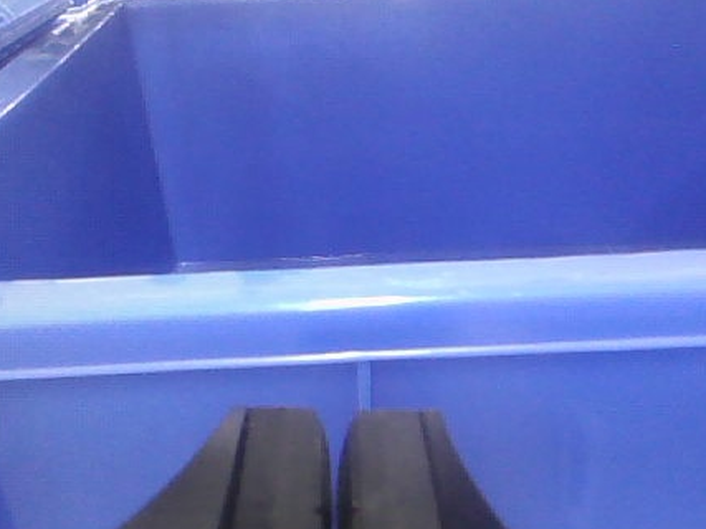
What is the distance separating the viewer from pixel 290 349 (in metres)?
0.170

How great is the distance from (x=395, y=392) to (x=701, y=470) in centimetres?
8.5

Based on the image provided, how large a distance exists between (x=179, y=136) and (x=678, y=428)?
372 millimetres

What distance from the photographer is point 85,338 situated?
17.0 centimetres

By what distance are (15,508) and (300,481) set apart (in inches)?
5.63

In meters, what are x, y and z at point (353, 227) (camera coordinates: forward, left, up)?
(0.528, 0.000, 0.024)

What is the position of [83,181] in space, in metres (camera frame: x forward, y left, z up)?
(0.383, 0.128, 0.040)

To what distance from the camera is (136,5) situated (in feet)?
1.624

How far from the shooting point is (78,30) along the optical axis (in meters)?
0.428

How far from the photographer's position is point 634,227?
529 mm

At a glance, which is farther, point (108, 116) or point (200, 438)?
point (108, 116)

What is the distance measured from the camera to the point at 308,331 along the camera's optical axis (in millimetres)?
169

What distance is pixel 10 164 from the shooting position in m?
0.300

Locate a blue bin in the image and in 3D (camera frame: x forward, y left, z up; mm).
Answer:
(293, 319), at (168, 12, -11)

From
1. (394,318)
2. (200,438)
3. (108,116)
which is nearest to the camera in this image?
(394,318)

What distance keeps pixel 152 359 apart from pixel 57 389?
0.031 m

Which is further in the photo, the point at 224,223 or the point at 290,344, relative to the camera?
the point at 224,223

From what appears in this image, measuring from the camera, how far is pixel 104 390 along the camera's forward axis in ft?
0.610
